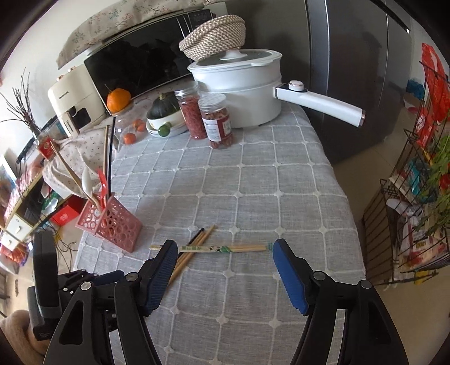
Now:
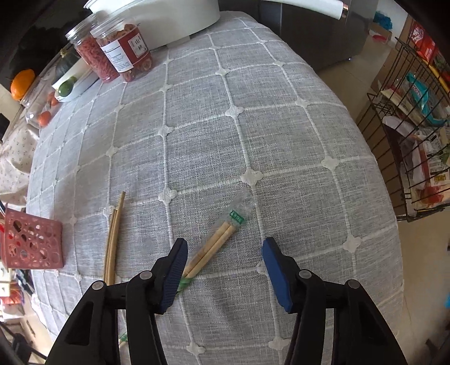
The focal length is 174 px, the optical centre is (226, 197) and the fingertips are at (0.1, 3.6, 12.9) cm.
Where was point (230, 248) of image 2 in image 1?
[261, 262]
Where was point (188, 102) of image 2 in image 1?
[254, 180]
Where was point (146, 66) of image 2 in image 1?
[228, 142]
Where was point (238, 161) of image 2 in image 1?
[275, 221]
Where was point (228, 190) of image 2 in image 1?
[267, 234]
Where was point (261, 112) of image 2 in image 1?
[293, 196]
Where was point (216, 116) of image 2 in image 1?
[268, 194]
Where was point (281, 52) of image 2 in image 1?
[314, 154]
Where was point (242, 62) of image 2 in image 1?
[289, 159]
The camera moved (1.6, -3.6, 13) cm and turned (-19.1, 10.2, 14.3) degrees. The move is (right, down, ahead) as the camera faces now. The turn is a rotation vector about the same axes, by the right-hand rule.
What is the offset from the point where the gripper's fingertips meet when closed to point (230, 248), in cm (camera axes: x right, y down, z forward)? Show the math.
Match in image 1: (261, 262)
Lens distortion: too large to triangulate
Estimated depth ≈ 12.5 cm
Right of the camera = (x - centre x) · depth / focal length = (230 - 226) · 12.5 / 174 = 0.3 cm
Down from the camera = (y - centre y) · depth / focal length = (248 - 197) · 12.5 / 174 = 3.7 cm
Offset = (right, down, depth) - fingertips = (0.3, 3.7, 12.5) - (0.1, 3.6, 12.9) = (0.2, 0.1, -0.4) cm
Would the fingertips close on that exact spot? yes
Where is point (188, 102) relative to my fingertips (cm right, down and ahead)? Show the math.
Match in image 1: (254, 180)
Lens distortion: too large to triangulate
Estimated depth ≈ 16.2 cm
Right of the camera ≈ -4.0 cm
Down from the camera ≈ -10.2 cm
Offset = (right, down, depth) - fingertips = (-4.0, -10.2, 16.2) - (0.1, 3.6, 12.9) = (-4.1, -13.8, 3.3) cm
Would the fingertips close on that exact spot? no
